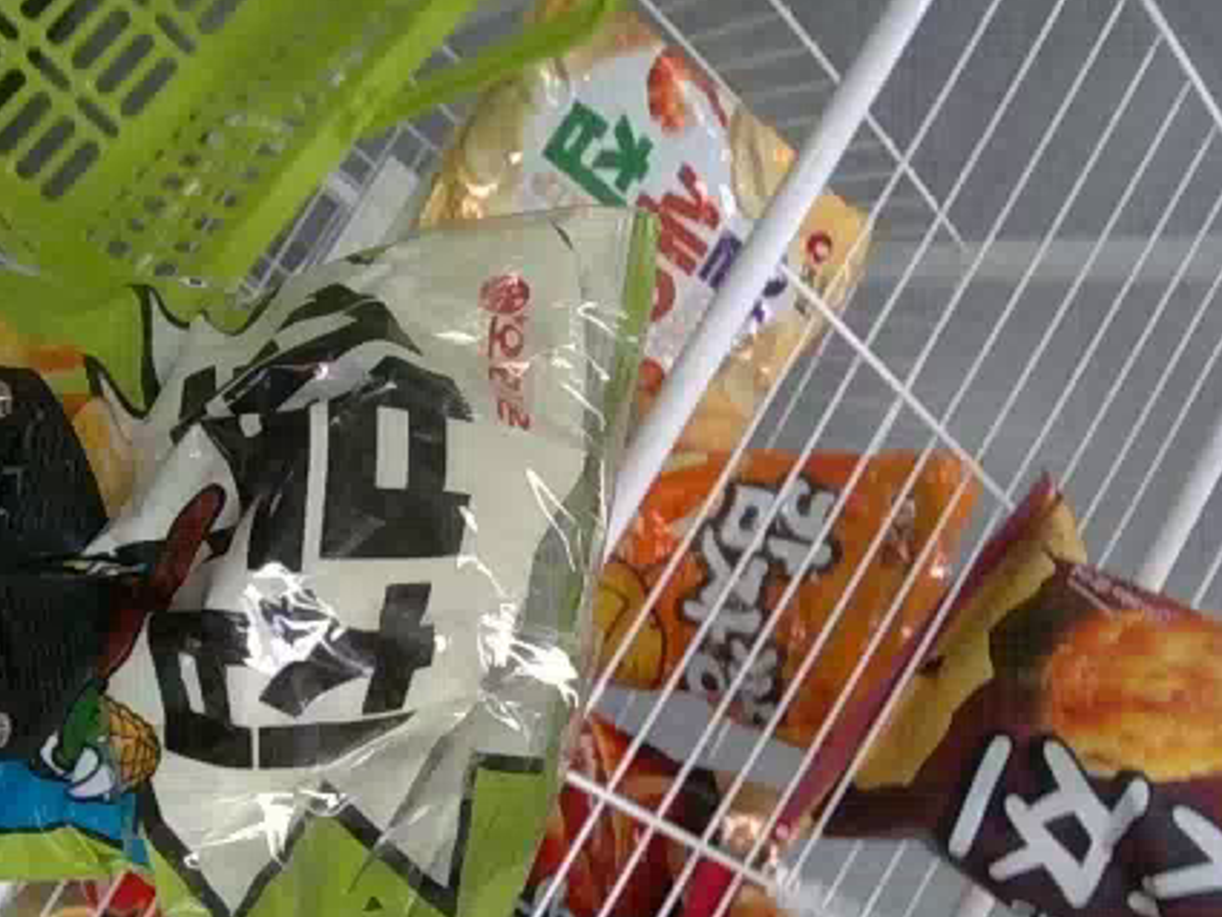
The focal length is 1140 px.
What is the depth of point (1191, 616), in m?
0.368
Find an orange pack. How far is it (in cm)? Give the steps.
Position in the image: (875, 536)
Edge pixels: (729, 715), (819, 454)
Size in pixels = sqrt((819 - 729)^2 + (715 - 454)^2) = 276 px
Real size: about 13.7 cm
Depth = focal length * real size / size in pixels = 1140 * 13.7 / 276 = 56.6 cm
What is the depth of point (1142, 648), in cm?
36.0
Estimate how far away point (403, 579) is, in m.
0.186
